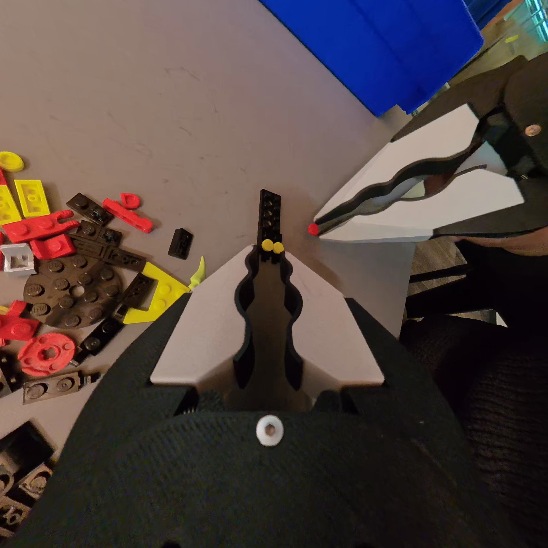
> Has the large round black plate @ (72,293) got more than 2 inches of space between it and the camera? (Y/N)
Y
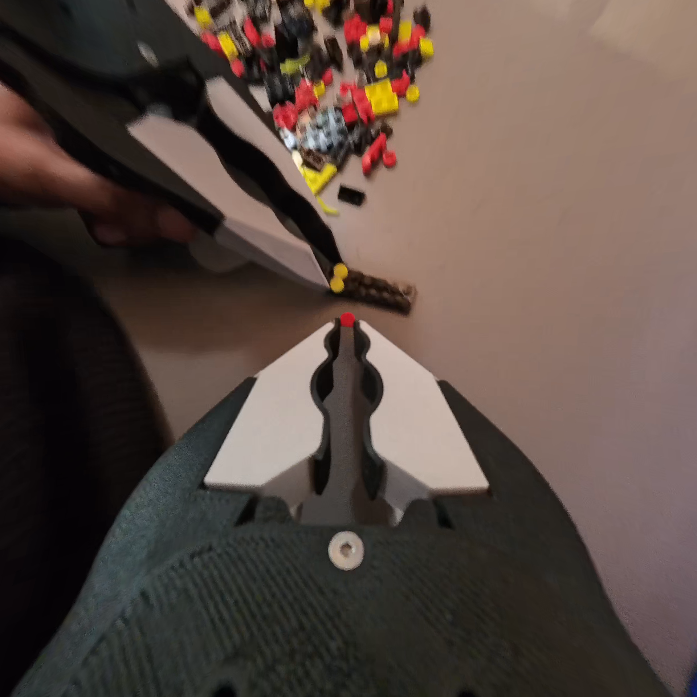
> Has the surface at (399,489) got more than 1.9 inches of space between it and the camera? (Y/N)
Y
